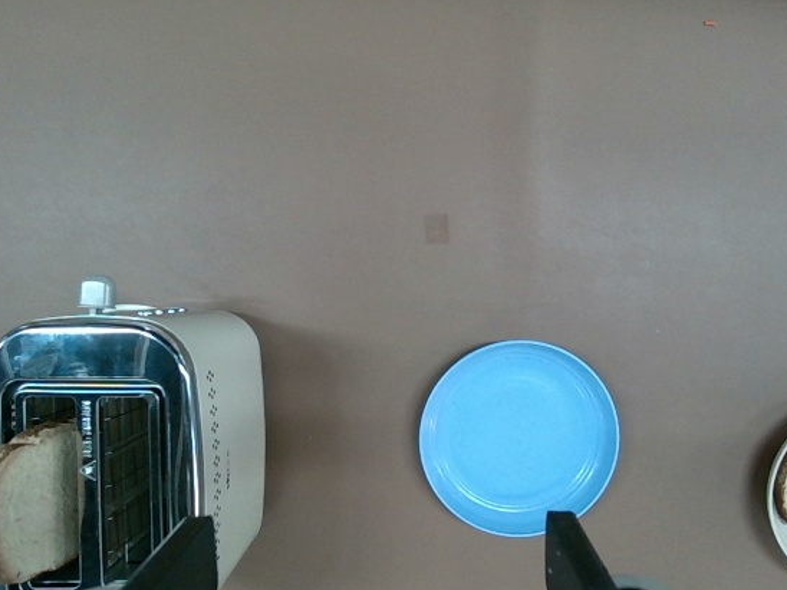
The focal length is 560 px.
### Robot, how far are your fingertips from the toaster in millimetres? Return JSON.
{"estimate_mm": 285}

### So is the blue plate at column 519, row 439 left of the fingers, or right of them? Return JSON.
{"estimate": "right"}

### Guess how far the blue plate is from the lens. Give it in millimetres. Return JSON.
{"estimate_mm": 569}

